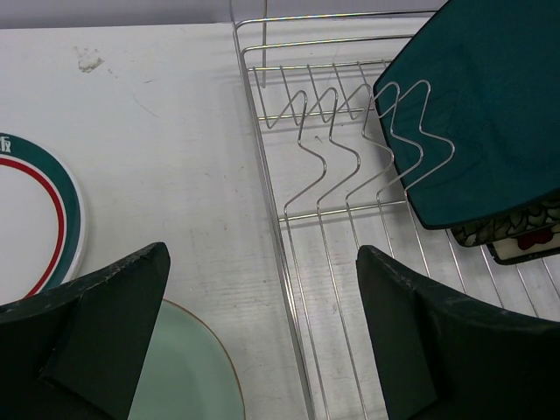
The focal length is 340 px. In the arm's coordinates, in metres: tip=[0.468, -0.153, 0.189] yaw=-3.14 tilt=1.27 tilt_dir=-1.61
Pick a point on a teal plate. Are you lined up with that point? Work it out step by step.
Teal plate: pixel (189, 381)
Going straight down, the gripper lands at: (244, 303)
Offset right in the picture: about -0.043 m
Offset up in the picture: about -0.063 m
Picture right, in the arm's axes = (cos(yaw), sin(yaw)) = (cos(-3.14), sin(-3.14)) = (-1.000, -0.002)
Picture up, in the arm's axes = (-sin(yaw), cos(yaw)) = (0.002, -1.000)
Move = offset right * picture right + offset up * picture up = -0.043 * (-1.000, -0.002) + (-0.063) * (0.002, -1.000) = (0.043, 0.063) m
Goal = tip + move = (0.468, -0.153) + (0.043, 0.063) = (0.511, -0.090) m
Distance to move = sqrt(0.043^2 + 0.063^2) = 0.076 m
Lined up (within 0.02 m)? 0.076 >= 0.02, so no
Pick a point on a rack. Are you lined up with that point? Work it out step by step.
Rack: pixel (335, 194)
Going straight down, the gripper lands at: (244, 303)
Offset right in the picture: about 0.088 m
Offset up in the picture: about 0.110 m
Picture right, in the arm's axes = (cos(yaw), sin(yaw)) = (cos(-3.14), sin(-3.14)) = (-1.000, -0.002)
Picture up, in the arm's axes = (-sin(yaw), cos(yaw)) = (0.002, -1.000)
Move = offset right * picture right + offset up * picture up = 0.088 * (-1.000, -0.002) + 0.110 * (0.002, -1.000) = (-0.088, -0.110) m
Goal = tip + move = (0.468, -0.153) + (-0.088, -0.110) = (0.380, -0.263) m
Distance to move = sqrt((-0.088)^2 + (-0.110)^2) = 0.141 m
Lined up (within 0.02 m)? 0.141 >= 0.02, so no
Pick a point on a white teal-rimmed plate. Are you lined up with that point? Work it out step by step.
White teal-rimmed plate: pixel (41, 203)
Going straight down, the gripper lands at: (244, 303)
Offset right in the picture: about -0.187 m
Offset up in the picture: about 0.082 m
Picture right, in the arm's axes = (cos(yaw), sin(yaw)) = (cos(-3.14), sin(-3.14)) = (-1.000, -0.002)
Picture up, in the arm's axes = (-sin(yaw), cos(yaw)) = (0.002, -1.000)
Move = offset right * picture right + offset up * picture up = -0.187 * (-1.000, -0.002) + 0.082 * (0.002, -1.000) = (0.187, -0.082) m
Goal = tip + move = (0.468, -0.153) + (0.187, -0.082) = (0.655, -0.235) m
Distance to move = sqrt(0.187^2 + (-0.082)^2) = 0.204 m
Lined up (within 0.02 m)? 0.204 >= 0.02, so no
